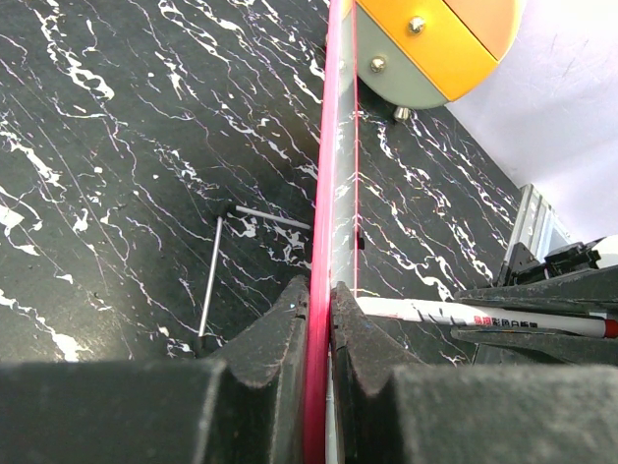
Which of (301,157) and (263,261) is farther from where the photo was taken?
(301,157)

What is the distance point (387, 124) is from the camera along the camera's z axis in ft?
2.155

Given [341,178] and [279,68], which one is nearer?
[341,178]

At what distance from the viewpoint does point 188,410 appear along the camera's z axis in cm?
3.4

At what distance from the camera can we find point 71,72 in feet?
1.328

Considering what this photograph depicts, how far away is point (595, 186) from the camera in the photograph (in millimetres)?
777

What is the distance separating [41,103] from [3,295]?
17.4cm

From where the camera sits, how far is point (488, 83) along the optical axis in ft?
2.509

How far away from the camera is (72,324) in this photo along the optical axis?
0.316 m

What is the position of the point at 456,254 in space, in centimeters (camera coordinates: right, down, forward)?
(21.6, 3.2, 61.1)

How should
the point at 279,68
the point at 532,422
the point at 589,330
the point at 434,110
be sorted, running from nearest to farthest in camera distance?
the point at 532,422 → the point at 589,330 → the point at 279,68 → the point at 434,110

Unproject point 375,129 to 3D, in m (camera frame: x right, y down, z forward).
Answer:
(0.101, -0.153, 0.633)

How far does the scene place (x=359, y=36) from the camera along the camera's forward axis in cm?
59.5

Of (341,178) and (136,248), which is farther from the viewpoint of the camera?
(136,248)

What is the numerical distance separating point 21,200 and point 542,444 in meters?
0.390

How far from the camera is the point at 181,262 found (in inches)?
15.02

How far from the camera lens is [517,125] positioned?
78.3 centimetres

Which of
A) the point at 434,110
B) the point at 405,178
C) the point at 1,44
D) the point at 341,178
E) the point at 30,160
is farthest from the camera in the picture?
the point at 434,110

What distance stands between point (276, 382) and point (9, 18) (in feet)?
1.568

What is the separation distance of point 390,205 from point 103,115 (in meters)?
0.356

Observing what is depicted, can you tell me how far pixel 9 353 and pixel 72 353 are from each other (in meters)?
0.037

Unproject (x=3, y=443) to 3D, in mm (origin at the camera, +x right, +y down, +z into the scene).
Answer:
(-23, 16, 32)

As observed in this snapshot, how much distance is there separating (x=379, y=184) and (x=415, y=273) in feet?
0.433
